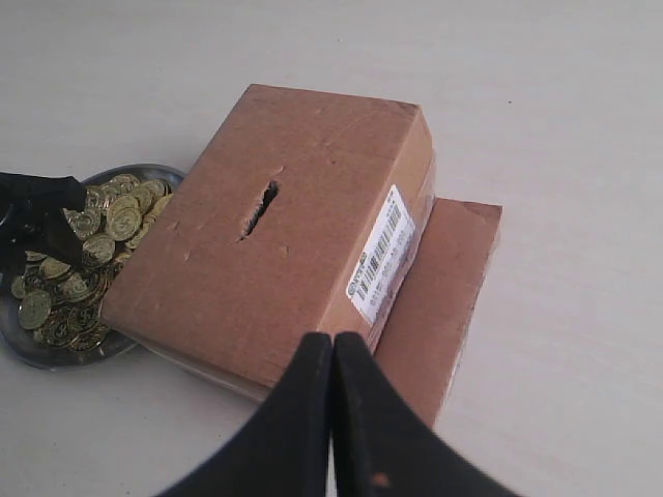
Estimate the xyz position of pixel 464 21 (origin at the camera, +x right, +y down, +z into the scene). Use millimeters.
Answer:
(136, -209, 518)

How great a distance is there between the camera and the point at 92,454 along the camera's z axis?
0.363 meters

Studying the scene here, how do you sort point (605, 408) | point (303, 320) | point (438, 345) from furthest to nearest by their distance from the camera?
point (438, 345) → point (605, 408) → point (303, 320)

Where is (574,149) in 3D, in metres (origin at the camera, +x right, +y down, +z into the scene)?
(0.191, -0.061, 0.402)

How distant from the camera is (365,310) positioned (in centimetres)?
29.4

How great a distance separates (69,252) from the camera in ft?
1.378

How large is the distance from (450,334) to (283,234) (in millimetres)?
136

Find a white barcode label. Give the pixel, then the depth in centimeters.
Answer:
(381, 254), 30.2 centimeters

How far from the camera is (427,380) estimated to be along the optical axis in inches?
12.96

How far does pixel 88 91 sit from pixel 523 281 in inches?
21.09

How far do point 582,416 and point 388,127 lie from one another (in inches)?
8.07

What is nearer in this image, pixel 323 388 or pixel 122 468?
pixel 323 388

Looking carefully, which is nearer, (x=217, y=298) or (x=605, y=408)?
(x=217, y=298)

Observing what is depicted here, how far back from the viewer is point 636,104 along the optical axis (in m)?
0.411

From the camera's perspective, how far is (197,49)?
608 millimetres

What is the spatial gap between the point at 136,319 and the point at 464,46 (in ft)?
1.287

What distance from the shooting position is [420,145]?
1.071 feet

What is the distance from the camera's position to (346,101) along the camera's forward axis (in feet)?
1.109
